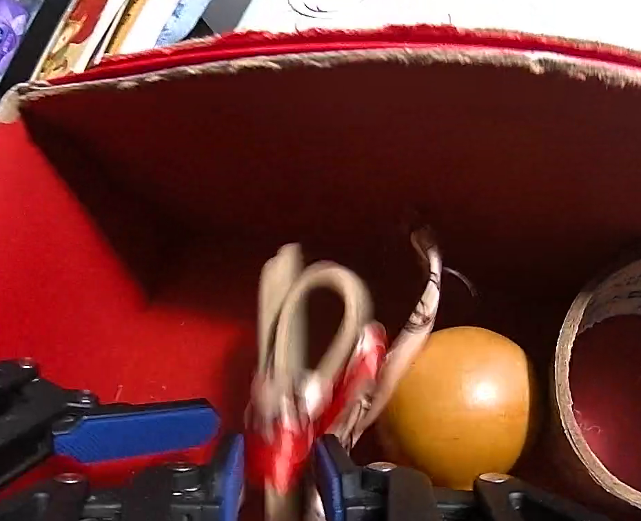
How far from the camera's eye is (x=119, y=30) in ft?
1.25

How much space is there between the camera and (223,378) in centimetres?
22.5

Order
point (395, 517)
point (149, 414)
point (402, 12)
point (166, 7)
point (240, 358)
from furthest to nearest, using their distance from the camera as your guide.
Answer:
point (166, 7) > point (402, 12) > point (240, 358) > point (149, 414) > point (395, 517)

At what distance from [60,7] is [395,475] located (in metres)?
0.52

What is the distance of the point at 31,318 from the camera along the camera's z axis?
177 millimetres

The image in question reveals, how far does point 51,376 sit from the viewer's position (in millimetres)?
189

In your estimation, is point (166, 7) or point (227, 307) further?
point (166, 7)

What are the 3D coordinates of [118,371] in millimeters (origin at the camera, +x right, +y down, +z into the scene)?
(-98, 53, 231)

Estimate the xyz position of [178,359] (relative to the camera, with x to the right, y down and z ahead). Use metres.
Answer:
(-0.068, 0.047, 0.236)

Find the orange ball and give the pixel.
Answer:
(456, 410)

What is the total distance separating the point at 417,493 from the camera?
0.271 ft

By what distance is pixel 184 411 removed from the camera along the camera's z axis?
0.494 ft

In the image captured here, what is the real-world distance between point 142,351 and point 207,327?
0.04m

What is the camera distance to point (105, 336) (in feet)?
0.72

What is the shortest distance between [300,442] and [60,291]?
12.7 centimetres

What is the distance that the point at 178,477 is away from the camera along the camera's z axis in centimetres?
8.9

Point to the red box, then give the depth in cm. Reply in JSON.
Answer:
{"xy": [15, 300], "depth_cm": 17.0}

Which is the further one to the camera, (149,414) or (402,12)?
(402,12)

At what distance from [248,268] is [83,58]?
0.24m
